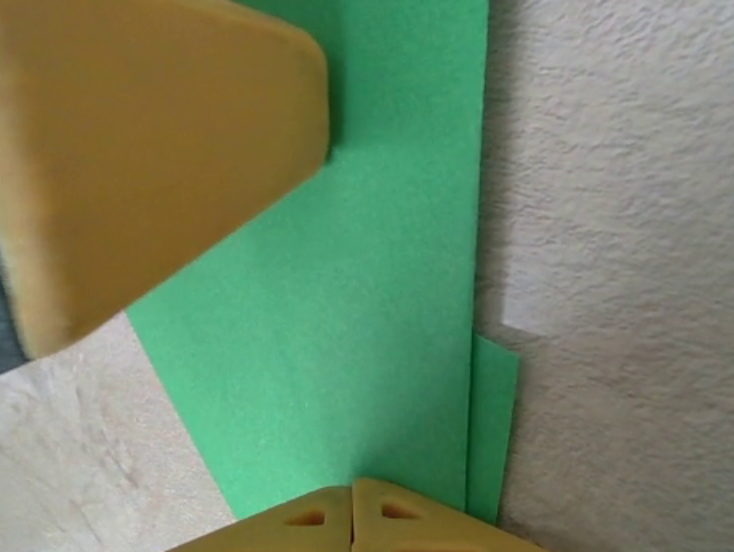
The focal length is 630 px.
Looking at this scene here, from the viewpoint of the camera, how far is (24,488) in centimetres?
21.4

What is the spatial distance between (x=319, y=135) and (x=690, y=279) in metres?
0.041

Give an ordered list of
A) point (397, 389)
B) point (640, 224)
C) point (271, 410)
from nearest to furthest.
point (640, 224) < point (397, 389) < point (271, 410)

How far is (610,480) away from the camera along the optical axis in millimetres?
67

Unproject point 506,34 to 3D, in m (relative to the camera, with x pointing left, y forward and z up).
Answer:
(-0.014, 0.063, 0.024)

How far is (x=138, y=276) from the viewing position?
0.059 meters

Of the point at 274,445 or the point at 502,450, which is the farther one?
the point at 274,445

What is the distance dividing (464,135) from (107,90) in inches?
1.38

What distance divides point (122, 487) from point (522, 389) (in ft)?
0.398

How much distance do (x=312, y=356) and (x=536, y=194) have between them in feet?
0.139

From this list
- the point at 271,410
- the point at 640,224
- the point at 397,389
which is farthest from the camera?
the point at 271,410

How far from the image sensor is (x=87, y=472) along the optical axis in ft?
0.554

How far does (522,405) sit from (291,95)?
43mm

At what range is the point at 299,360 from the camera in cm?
9.4

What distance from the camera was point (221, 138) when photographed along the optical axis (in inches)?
2.41

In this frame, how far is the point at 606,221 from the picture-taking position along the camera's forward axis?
0.199ft

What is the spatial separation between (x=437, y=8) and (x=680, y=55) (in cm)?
2.4

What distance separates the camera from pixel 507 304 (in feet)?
0.230

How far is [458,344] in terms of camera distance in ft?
0.243

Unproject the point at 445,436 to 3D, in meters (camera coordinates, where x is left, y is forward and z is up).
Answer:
(-0.010, 0.079, -0.020)

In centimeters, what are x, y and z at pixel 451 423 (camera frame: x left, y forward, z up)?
(-1.0, 7.8, -1.8)

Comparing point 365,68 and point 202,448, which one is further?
point 202,448

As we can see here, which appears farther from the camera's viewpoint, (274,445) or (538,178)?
(274,445)
